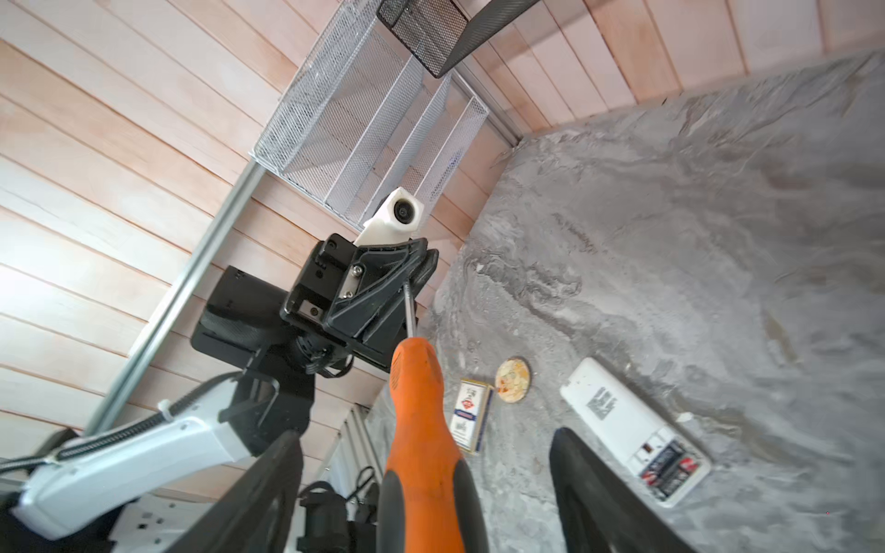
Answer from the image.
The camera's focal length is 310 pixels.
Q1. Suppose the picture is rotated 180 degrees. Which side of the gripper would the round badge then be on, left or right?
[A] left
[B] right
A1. [A]

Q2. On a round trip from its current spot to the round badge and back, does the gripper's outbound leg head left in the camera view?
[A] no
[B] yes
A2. [A]

